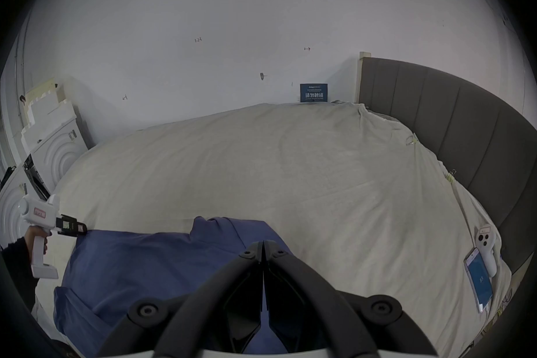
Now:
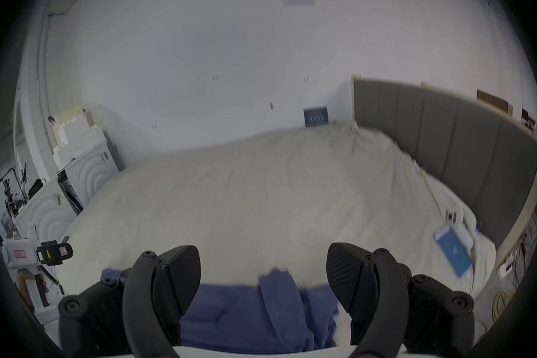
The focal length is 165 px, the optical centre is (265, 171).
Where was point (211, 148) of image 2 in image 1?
[186, 122]
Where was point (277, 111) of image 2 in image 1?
[268, 82]
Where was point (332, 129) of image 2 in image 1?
[335, 108]
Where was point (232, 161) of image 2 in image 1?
[206, 139]
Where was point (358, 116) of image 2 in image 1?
[365, 98]
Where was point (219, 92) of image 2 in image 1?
[200, 56]
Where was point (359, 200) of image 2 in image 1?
[385, 211]
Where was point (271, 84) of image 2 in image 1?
[264, 50]
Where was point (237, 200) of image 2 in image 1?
[205, 199]
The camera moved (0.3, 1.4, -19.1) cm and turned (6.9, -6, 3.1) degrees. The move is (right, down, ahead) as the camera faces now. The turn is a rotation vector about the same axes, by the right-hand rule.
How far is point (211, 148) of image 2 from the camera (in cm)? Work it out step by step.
In image 1: (186, 122)
Lens distortion: too large to triangulate
Depth ≈ 110.0 cm
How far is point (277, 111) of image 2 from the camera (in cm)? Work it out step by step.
In image 1: (268, 82)
Lens distortion: too large to triangulate
Depth ≈ 111.6 cm
